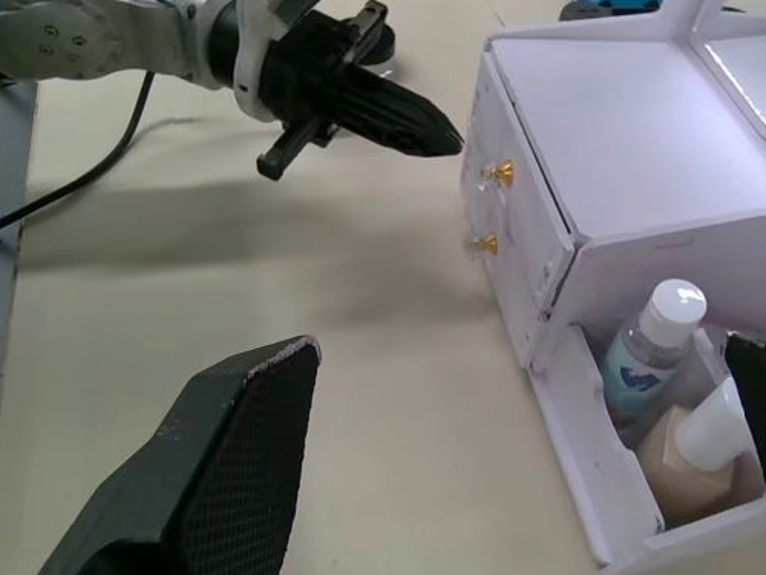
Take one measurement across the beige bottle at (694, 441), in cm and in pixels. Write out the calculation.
Physical size ≈ 4.0 cm
Edge pixels: (677, 406), (722, 495)
Size in pixels = sqrt((722 - 677)^2 + (495 - 406)^2) = 100 px
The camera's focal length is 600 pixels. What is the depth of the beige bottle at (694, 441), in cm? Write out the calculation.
Distance from the camera = focal length * physical size / size in pixels = 600 * 4.0 / 100 = 24.0 cm
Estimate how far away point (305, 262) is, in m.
0.378
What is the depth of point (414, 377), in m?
0.343
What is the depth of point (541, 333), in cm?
31.3
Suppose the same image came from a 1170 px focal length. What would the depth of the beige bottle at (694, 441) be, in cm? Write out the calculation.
Distance from the camera = focal length * physical size / size in pixels = 1170 * 4.0 / 100 = 46.8 cm
